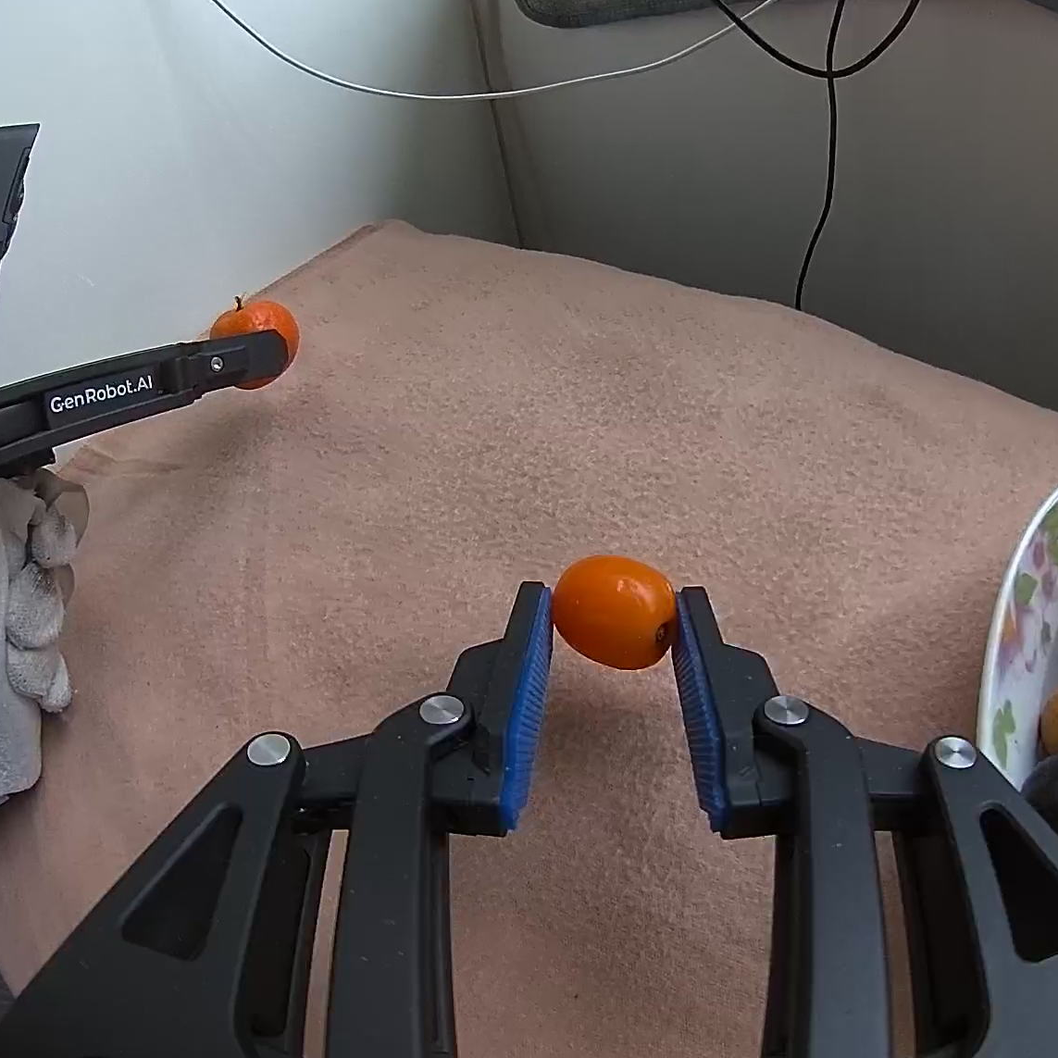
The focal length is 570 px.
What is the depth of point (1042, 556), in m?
0.11
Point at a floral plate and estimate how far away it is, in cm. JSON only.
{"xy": [1030, 578], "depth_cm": 10.8}
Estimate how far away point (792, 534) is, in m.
0.16
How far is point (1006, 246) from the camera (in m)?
0.25
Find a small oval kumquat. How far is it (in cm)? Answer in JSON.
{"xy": [614, 612], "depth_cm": 11.2}
